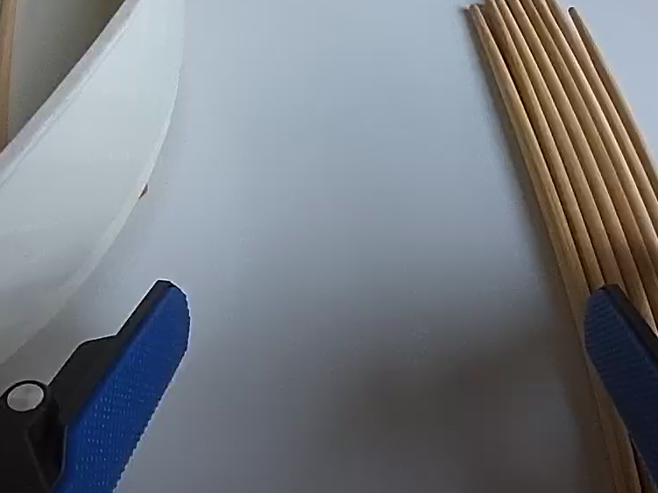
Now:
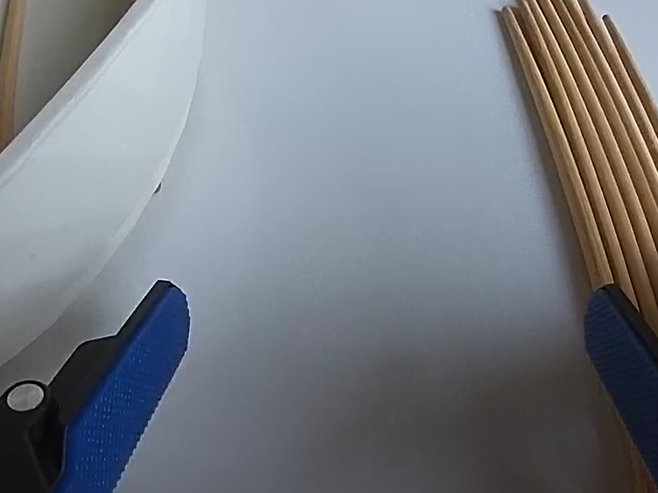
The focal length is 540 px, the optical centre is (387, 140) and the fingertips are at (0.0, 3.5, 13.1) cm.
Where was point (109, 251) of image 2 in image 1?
[99, 253]
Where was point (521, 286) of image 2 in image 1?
[501, 280]
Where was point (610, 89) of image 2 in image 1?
[578, 83]
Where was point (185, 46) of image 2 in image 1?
[166, 53]
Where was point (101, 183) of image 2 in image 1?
[89, 187]
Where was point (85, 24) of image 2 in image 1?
[71, 37]
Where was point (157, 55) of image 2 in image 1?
[136, 63]
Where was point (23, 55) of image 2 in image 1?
[14, 69]
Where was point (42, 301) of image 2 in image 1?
[36, 302]
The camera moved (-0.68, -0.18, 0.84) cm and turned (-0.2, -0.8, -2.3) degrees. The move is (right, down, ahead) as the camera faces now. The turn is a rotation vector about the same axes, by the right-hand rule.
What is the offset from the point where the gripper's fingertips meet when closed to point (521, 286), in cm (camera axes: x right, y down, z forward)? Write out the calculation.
Same point in image 1: (501, 280)
Lens distortion: too large to triangulate
Depth by eye ≈ 16.3 cm
Right of the camera ≈ 4.3 cm
Down from the camera ≈ 4.6 cm
Offset = (right, down, depth) - fingertips = (4.3, 4.6, 16.3) - (0.0, 3.5, 13.1) = (4.3, 1.1, 3.2) cm
If I closed now, would that point be between the fingertips? no
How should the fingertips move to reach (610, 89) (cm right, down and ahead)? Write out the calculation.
Same point in image 1: (578, 83)
Lens distortion: too large to triangulate
Depth by eye ≈ 21.3 cm
Right of the camera ≈ 9.4 cm
Down from the camera ≈ -2.2 cm
Offset = (right, down, depth) - fingertips = (9.4, -2.2, 21.3) - (0.0, 3.5, 13.1) = (9.4, -5.7, 8.2) cm
If I closed now, would that point be between the fingertips? no
